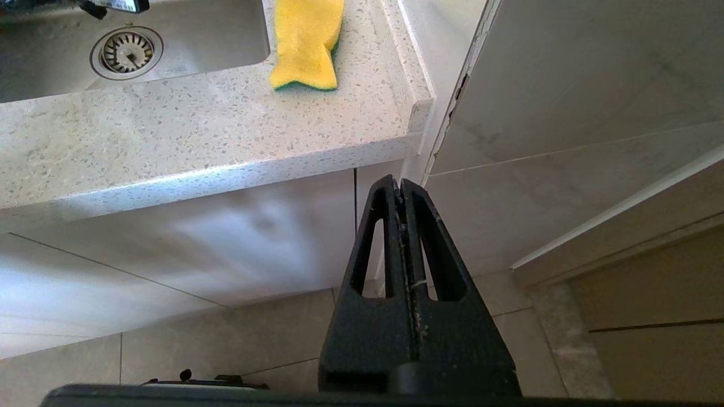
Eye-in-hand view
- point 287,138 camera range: 245 mm
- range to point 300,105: 254 mm
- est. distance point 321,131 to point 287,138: 24 mm
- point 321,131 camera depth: 247 mm
